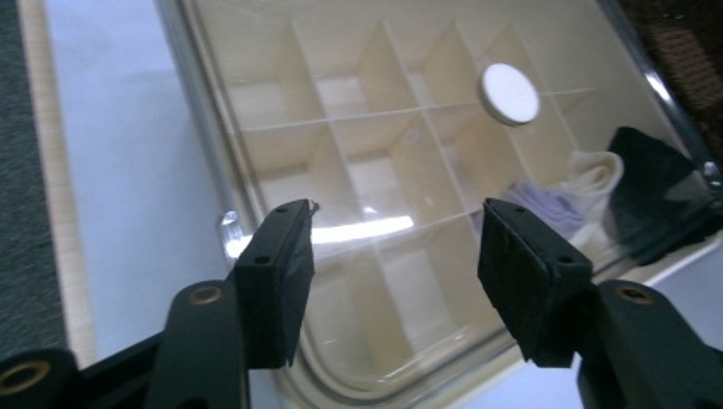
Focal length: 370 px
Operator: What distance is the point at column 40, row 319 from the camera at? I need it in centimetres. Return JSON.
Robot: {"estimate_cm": 66.9}
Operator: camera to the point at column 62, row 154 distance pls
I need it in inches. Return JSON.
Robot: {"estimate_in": 7.4}
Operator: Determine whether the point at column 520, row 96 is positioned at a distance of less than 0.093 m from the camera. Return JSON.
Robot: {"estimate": false}
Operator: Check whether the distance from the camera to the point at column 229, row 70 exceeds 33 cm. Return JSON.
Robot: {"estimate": false}
